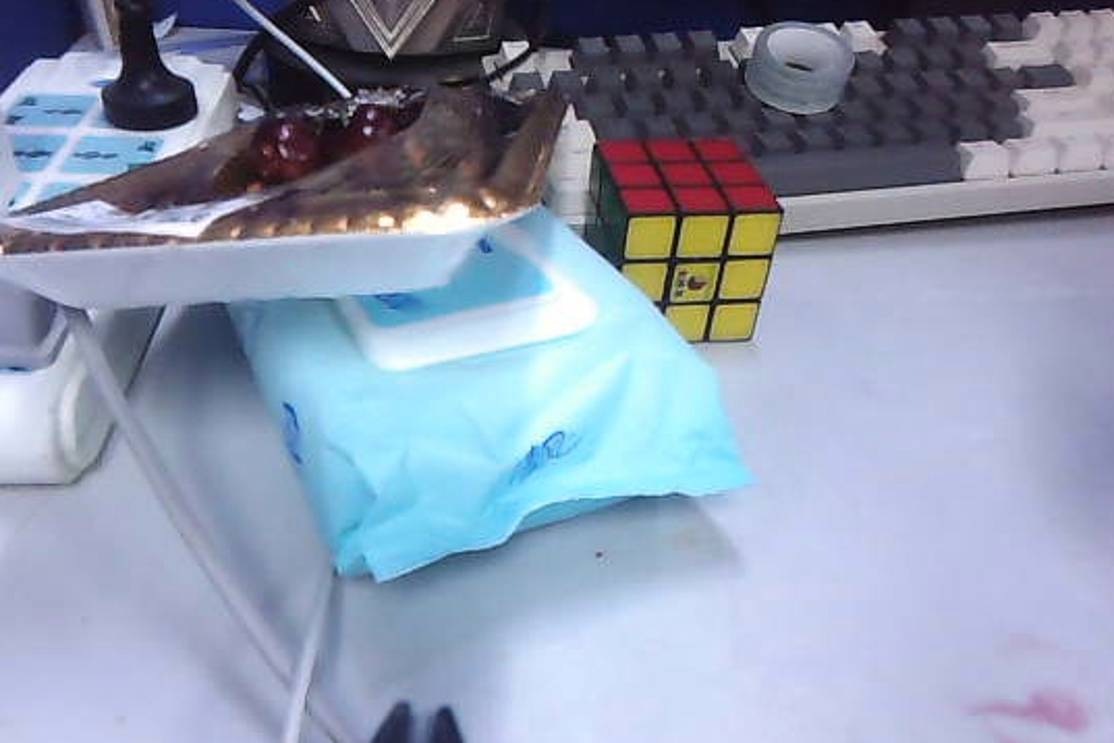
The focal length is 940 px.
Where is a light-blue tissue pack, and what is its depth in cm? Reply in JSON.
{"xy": [428, 463], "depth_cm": 24.1}
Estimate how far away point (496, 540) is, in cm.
24.6
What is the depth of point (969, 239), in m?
0.41
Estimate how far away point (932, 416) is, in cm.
32.0
